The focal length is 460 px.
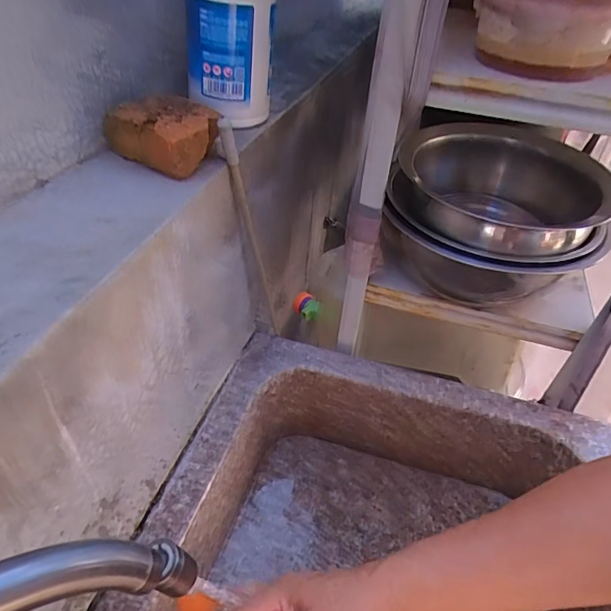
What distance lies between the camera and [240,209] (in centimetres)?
55.1

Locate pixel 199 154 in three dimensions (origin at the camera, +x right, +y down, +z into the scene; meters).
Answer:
(-0.104, -0.149, 0.457)

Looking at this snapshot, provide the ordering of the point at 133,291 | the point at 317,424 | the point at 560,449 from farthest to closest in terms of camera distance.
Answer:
1. the point at 317,424
2. the point at 560,449
3. the point at 133,291

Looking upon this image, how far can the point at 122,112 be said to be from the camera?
457 mm

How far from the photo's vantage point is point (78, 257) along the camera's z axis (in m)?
0.361

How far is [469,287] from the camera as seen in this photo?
0.591m

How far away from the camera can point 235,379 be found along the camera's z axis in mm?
661

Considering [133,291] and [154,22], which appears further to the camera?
[154,22]

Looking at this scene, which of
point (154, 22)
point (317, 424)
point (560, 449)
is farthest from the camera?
point (317, 424)

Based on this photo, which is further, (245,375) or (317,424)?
(317,424)

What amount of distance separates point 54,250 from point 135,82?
25.4 centimetres

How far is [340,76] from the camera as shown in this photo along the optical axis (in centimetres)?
88.9

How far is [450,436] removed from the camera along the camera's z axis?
0.677 meters

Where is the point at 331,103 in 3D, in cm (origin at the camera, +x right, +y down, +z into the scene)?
(4.7, -36.8, 84.1)

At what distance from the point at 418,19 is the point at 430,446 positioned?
562 millimetres

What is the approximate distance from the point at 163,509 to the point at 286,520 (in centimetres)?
22.7

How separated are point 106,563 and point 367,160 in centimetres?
45.9

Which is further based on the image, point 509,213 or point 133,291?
point 509,213

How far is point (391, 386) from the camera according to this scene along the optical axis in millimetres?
661

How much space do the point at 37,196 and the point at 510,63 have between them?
464 mm

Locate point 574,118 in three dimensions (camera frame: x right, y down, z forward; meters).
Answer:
(0.262, -0.182, 0.450)

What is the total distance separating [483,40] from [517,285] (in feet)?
0.915

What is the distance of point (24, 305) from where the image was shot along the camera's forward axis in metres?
0.312
